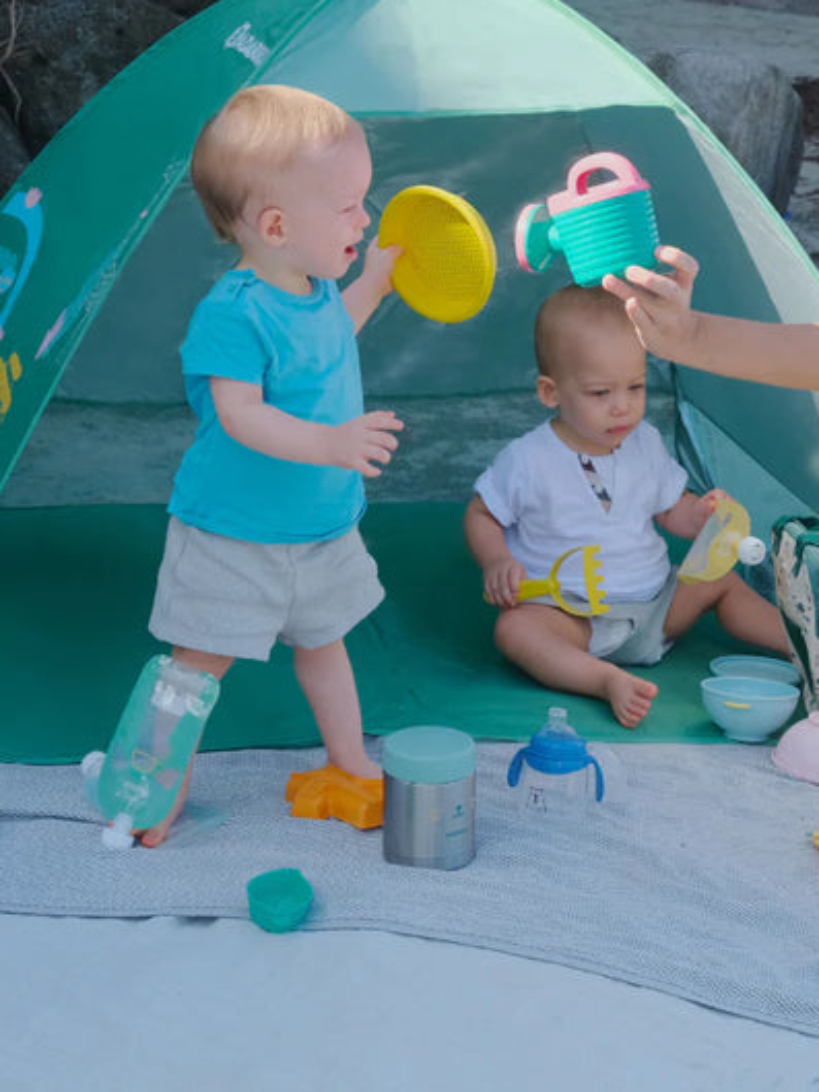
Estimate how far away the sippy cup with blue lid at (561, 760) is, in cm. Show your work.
Edge pixels: (555, 707), (555, 813)
True span: about 12.1 cm
Apparent span = 813 - 707 = 106 px
Focal length: about 1760 px
Depth = focal length * true span / apparent span = 1760 * 12.1 / 106 = 200.9 cm
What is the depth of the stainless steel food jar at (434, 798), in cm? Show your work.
Edge pixels: (429, 725), (429, 869)
True span: about 15.0 cm
Apparent span = 869 - 725 = 144 px
Depth = focal length * true span / apparent span = 1760 * 15.0 / 144 = 183.3 cm
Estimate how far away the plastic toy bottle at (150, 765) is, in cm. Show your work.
Edge pixels: (186, 665), (105, 845)
True span: about 21.1 cm
Apparent span = sqrt((186 - 105)^2 + (845 - 665)^2) = 197 px
Depth = focal length * true span / apparent span = 1760 * 21.1 / 197 = 188.5 cm
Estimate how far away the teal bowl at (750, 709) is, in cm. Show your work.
Edge pixels: (701, 698), (799, 698)
True span: about 12.4 cm
Apparent span = 799 - 701 = 98 px
Depth = focal length * true span / apparent span = 1760 * 12.4 / 98 = 222.7 cm
